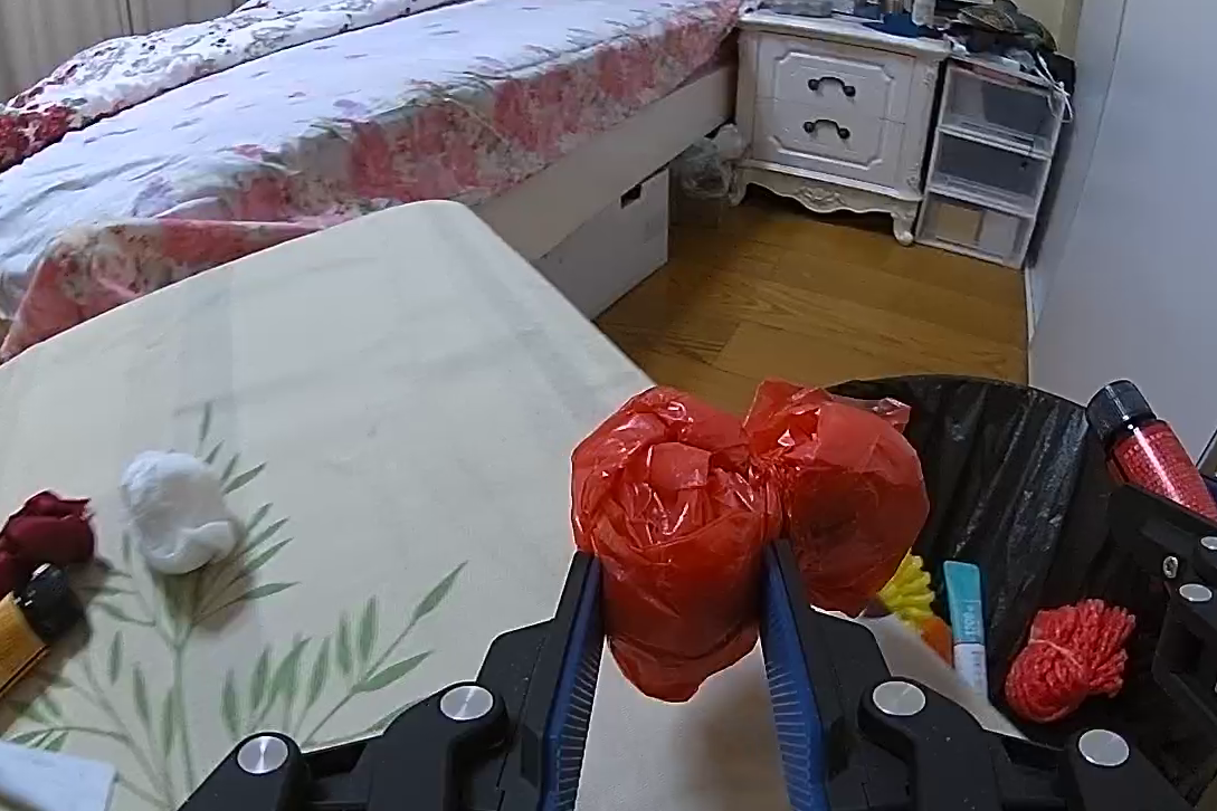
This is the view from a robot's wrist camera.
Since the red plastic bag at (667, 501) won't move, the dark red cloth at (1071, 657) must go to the left in the image to meet it.
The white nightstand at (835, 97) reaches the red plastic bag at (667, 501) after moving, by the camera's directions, 0.395 metres left, 0.788 metres down and 1.484 metres back.
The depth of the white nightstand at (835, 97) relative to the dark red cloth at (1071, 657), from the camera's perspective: farther.
